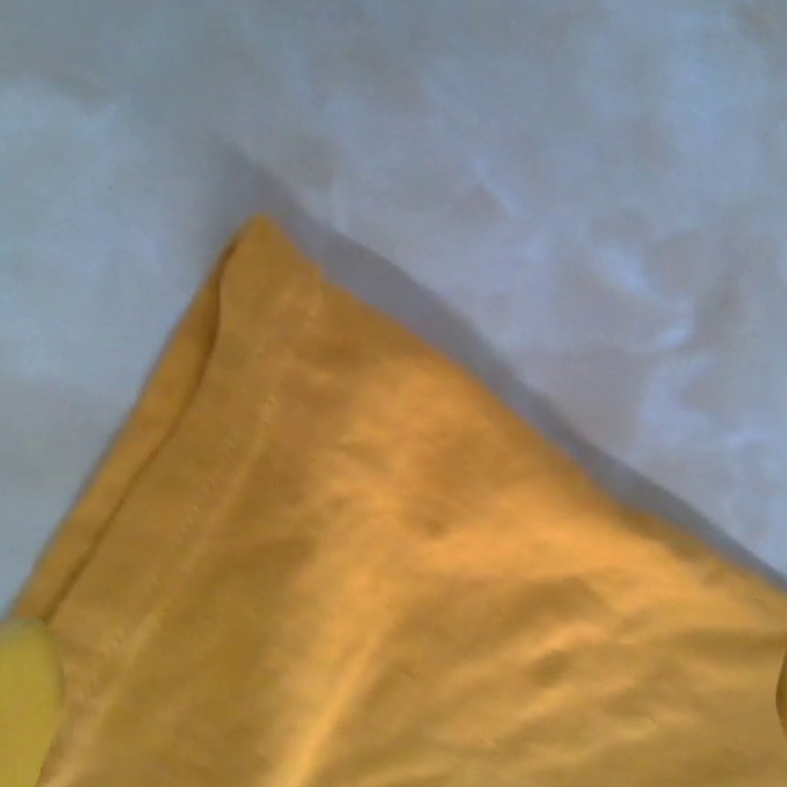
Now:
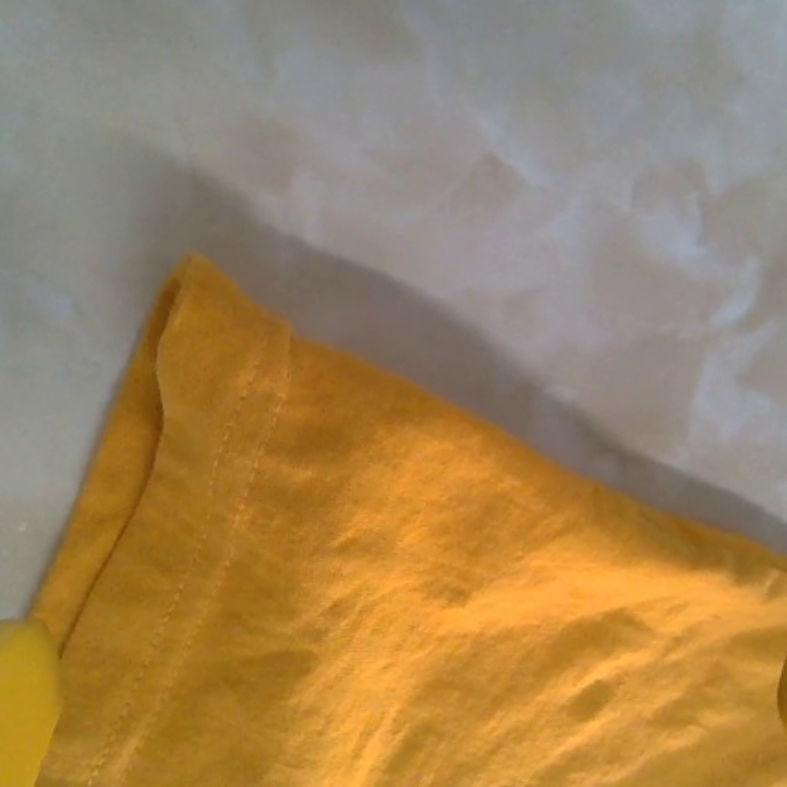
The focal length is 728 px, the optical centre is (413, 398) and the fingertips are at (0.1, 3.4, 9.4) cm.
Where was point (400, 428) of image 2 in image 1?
[400, 357]
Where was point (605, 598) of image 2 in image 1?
[563, 558]
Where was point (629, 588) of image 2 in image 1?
[584, 550]
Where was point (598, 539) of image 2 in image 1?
[556, 488]
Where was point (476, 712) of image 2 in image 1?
[446, 659]
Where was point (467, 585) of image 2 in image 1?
[444, 518]
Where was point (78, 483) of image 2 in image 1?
[140, 391]
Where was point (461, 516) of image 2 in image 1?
[442, 449]
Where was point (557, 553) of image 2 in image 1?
[521, 496]
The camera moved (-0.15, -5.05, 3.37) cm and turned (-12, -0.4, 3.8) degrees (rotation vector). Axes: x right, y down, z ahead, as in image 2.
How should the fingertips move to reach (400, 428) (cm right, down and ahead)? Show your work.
In image 1: (400, 357)
Lens distortion: small
With the camera's turn undone = (400, 357) rotated by (12, 0.4, -3.8) degrees = (397, 201)
Shift in y = 201 - 428 = -227 px
Pixels from centre = 201 - 398 = -197 px
Depth = (focal length * move down - pixels from centre * move ahead) / shift = (728 * (-5.05) - (-197) * 3.37) / (-227) = (-3676.4 - (-663.89)) / (-227) = -3012.51 / (-227) = 13.3 cm
Right of the camera = (x - centre x) * depth / focal length = (400 - 413) * 13.3 / 728 = -0.2 cm
Down from the camera = (y - centre y) * depth / focal length = (428 - 398) * 13.3 / 728 = 0.5 cm
Offset = (right, down, depth) - fingertips = (-0.2, 0.5, 13.3) - (0.1, 3.4, 9.4) = (-0.3, -2.9, 3.9) cm
Between the fingers? no
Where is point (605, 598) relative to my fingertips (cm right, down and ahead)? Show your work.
In image 1: (563, 558)
Lens distortion: small
With the camera's turn undone = (563, 558) rotated by (12, 0.4, -3.8) degrees = (570, 393)
Shift in y = 393 - 598 = -205 px
Pixels from centre = 393 - 398 = -5 px
Depth = (focal length * move down - pixels from centre * move ahead) / shift = (728 * (-5.05) - (-5) * 3.37) / (-205) = (-3676.4 - (-16.85)) / (-205) = -3659.55 / (-205) = 17.9 cm
Right of the camera = (x - centre x) * depth / focal length = (605 - 413) * 17.9 / 728 = 4.7 cm
Down from the camera = (y - centre y) * depth / focal length = (598 - 398) * 17.9 / 728 = 4.9 cm
Offset = (right, down, depth) - fingertips = (4.7, 4.9, 17.9) - (0.1, 3.4, 9.4) = (4.6, 1.5, 8.5) cm
Between the fingers? no
